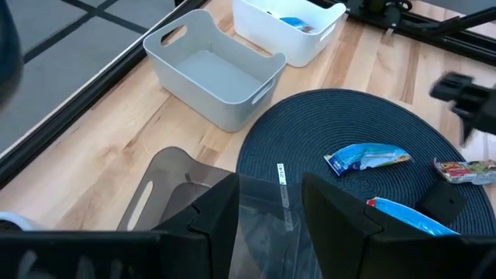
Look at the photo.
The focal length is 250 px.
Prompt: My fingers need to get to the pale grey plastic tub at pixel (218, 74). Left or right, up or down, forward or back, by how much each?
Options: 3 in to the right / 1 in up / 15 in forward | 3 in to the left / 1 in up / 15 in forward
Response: 3 in to the left / 1 in up / 15 in forward

